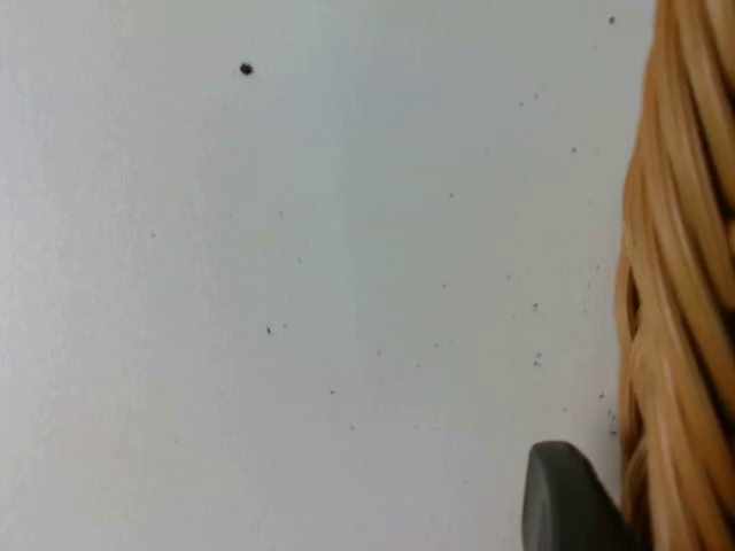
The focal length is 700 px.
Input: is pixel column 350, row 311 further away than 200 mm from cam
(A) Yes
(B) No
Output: B
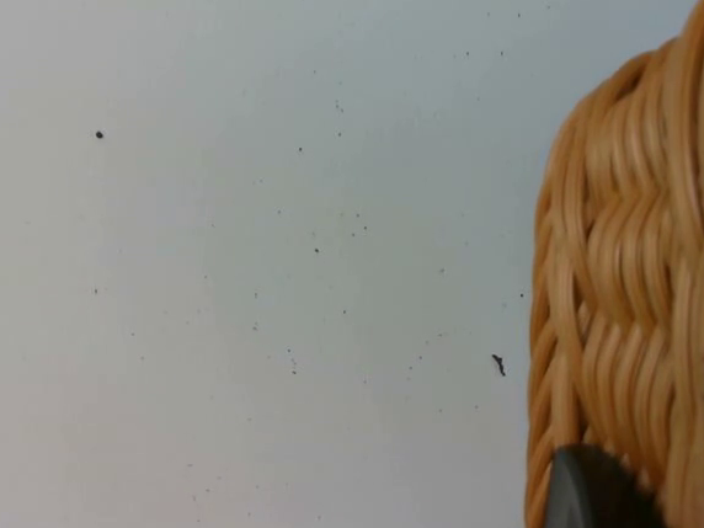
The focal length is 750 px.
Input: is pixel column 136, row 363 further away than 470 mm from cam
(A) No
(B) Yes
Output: A
